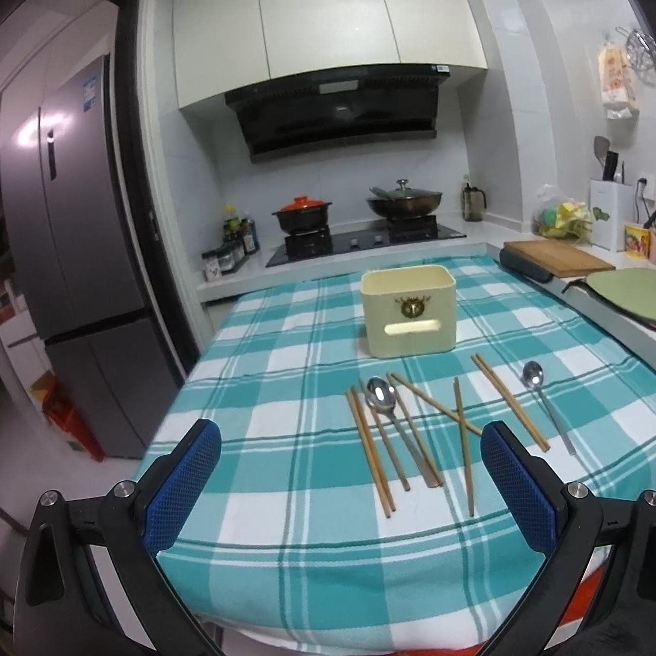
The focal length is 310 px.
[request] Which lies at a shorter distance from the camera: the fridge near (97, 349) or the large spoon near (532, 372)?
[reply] Closer: the large spoon
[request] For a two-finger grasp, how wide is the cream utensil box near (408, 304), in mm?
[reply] Best guess: 155 millimeters.
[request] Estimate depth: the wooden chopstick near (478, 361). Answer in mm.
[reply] I'd say 494 millimeters.
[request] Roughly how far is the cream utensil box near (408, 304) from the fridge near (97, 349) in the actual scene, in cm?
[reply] They're about 127.1 centimeters apart.
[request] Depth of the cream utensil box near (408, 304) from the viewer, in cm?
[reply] 49.6 centimeters or so.
